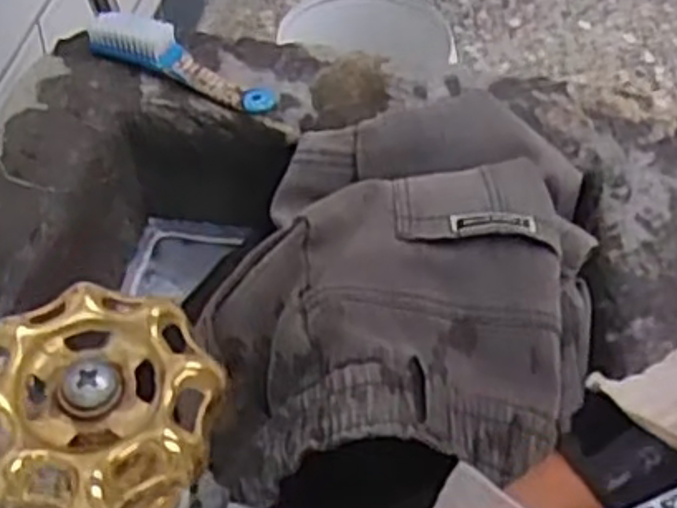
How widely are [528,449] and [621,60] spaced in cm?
146.9

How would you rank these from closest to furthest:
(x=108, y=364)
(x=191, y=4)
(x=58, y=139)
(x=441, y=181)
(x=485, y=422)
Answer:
(x=108, y=364) → (x=485, y=422) → (x=441, y=181) → (x=58, y=139) → (x=191, y=4)

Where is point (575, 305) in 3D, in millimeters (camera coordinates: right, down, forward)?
(142, 30, 604)

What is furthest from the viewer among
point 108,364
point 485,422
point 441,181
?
point 441,181

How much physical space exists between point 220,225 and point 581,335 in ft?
1.043

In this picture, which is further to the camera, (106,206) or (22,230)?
(106,206)

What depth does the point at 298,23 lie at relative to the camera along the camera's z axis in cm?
142.2

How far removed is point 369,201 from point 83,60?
0.893ft

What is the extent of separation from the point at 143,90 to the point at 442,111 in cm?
21.7

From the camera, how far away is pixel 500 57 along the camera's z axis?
1.783 metres

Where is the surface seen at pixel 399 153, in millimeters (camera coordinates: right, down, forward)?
(42, -69, 665)

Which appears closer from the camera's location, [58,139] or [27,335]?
[27,335]

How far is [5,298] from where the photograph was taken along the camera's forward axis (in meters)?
0.571

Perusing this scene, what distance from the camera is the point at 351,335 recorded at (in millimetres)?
512

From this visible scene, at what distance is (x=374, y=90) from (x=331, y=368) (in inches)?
11.02

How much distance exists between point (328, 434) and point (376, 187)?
0.160 m

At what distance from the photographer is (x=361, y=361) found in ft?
1.655

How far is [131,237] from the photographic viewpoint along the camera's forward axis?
0.739 meters

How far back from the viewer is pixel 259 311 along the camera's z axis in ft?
1.841

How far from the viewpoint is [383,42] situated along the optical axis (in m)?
1.498

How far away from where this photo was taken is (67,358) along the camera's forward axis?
17.8 cm

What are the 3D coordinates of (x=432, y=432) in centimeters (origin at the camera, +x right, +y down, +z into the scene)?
(4.4, 8.5, 47.8)

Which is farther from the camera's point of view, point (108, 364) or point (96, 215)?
point (96, 215)
